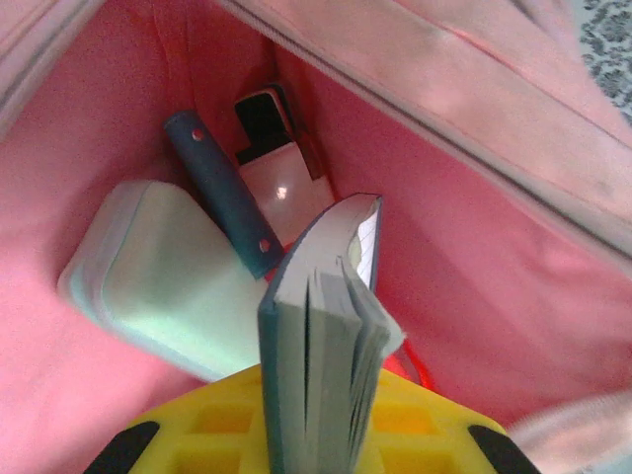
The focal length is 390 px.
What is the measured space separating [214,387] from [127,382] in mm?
161

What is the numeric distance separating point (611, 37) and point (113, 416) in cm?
60.1

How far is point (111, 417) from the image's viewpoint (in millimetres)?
203

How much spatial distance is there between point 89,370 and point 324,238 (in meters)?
0.170

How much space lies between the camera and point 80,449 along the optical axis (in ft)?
0.631

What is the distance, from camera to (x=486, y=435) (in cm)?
6.0

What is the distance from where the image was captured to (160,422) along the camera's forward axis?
64 millimetres

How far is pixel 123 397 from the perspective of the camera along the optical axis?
207 mm

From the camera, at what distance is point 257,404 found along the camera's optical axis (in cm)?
7.1

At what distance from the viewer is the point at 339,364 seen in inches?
2.23

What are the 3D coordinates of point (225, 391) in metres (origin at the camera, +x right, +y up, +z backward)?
(-0.016, -0.029, -0.075)

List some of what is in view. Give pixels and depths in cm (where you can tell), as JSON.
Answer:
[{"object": "mint-green case", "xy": [158, 276]}, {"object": "thick book", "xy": [321, 326], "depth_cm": 5.8}, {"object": "dark blue handle", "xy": [221, 193]}]

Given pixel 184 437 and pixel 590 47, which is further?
pixel 590 47

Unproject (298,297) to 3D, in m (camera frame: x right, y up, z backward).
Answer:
(-0.002, -0.009, -0.060)

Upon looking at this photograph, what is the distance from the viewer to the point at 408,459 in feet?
0.192

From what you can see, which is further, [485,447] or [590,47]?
[590,47]
